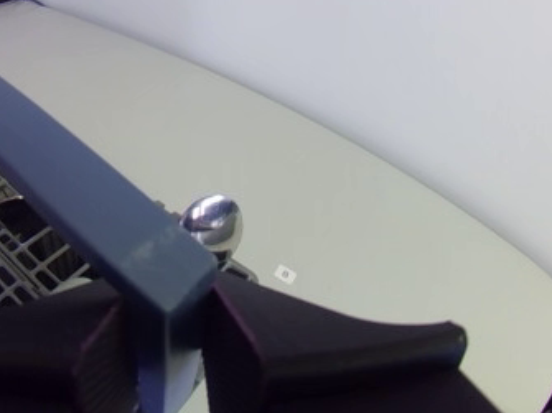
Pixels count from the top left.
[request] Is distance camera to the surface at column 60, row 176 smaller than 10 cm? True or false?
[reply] True.
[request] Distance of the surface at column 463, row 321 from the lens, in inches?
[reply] 14.4 in.
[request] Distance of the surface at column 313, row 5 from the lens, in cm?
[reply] 45.4 cm.
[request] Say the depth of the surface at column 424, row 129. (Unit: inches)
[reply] 19.5 in.
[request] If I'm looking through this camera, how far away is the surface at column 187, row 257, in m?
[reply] 0.069 m.
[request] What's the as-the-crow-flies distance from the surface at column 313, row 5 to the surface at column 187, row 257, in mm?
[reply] 480 mm.
